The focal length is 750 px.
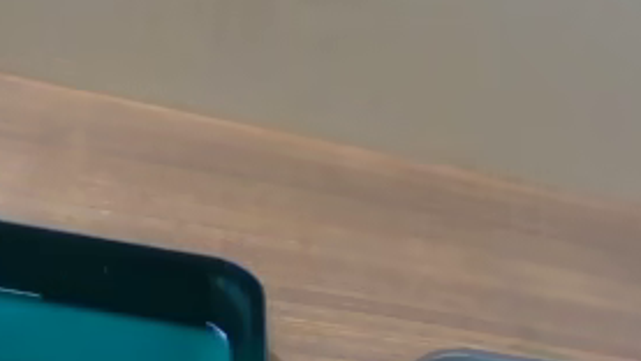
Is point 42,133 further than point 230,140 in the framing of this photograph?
No

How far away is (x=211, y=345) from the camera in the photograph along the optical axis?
1.188 ft

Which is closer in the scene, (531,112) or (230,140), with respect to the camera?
(230,140)

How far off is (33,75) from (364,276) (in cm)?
31.6

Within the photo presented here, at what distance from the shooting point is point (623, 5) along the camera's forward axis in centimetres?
58.8

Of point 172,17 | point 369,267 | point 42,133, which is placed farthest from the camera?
point 172,17

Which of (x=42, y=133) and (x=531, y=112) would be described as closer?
(x=42, y=133)

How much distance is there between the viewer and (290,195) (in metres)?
0.52

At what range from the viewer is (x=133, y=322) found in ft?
1.18

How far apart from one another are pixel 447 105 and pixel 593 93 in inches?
4.58

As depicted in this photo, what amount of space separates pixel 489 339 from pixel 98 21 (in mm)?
364

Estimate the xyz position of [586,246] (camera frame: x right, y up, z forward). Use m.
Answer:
(0.197, -0.050, 0.574)

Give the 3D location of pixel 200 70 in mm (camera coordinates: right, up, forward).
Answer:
(-96, 86, 591)

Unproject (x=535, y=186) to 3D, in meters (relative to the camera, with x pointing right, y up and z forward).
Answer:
(0.179, -0.006, 0.648)

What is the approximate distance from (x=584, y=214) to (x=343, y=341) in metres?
0.31

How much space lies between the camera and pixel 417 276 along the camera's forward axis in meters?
0.47

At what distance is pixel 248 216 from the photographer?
0.48m

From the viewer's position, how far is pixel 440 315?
443 millimetres

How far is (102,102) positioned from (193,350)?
28.3 centimetres

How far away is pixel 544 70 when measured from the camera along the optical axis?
23.98 inches

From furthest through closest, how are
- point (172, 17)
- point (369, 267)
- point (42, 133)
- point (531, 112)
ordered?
1. point (531, 112)
2. point (172, 17)
3. point (42, 133)
4. point (369, 267)

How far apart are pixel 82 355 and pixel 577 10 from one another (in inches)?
17.56

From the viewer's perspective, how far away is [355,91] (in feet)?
1.99
